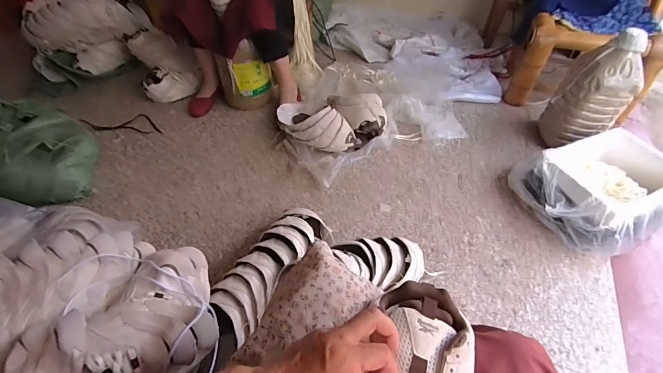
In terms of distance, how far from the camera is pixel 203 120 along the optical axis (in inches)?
51.93

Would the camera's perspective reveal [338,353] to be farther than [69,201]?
No

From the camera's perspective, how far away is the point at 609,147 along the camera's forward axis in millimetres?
1174

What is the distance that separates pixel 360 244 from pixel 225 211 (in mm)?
443

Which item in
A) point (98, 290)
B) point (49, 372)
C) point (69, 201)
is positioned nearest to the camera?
point (49, 372)

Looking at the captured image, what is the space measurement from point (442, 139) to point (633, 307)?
71.9 cm

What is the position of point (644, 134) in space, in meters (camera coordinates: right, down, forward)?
(1.298, -0.214, 1.430)

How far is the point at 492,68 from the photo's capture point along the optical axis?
1.62m

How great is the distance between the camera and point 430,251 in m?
0.95

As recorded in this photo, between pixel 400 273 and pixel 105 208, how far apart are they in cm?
83.9

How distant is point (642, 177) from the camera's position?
3.354 ft

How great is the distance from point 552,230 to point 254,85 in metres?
1.10

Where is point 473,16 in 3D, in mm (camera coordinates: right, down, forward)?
(828, -997, 2020)

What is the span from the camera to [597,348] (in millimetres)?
796

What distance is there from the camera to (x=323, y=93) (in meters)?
1.38

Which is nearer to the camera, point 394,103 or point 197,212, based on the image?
point 197,212

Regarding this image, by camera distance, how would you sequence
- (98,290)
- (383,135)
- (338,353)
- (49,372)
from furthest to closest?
1. (383,135)
2. (98,290)
3. (49,372)
4. (338,353)

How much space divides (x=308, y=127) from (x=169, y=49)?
28.65 inches

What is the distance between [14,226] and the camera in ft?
2.54

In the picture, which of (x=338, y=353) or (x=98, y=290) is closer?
(x=338, y=353)

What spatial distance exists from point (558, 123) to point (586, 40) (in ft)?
1.20

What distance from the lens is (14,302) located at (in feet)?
1.88

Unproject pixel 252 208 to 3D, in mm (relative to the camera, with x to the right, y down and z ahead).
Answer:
(-236, 65, 1038)
